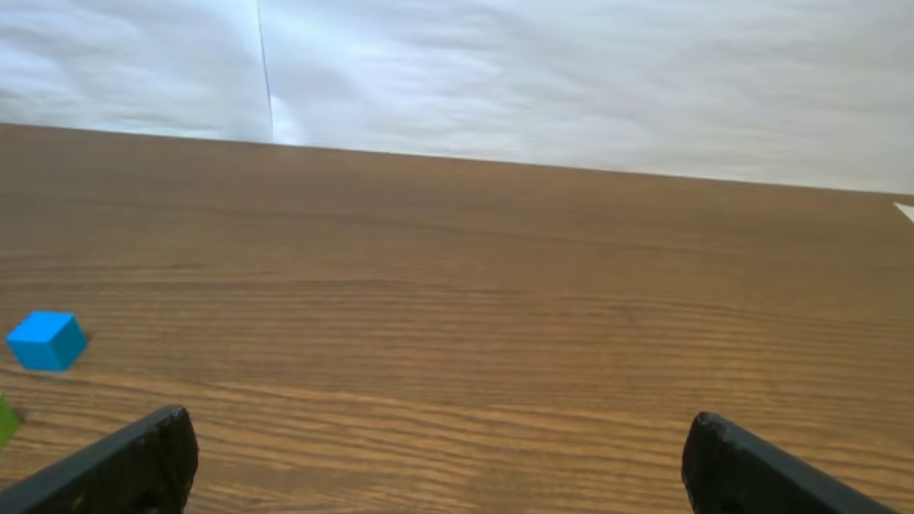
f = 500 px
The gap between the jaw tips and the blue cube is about thirty-two centimetres.
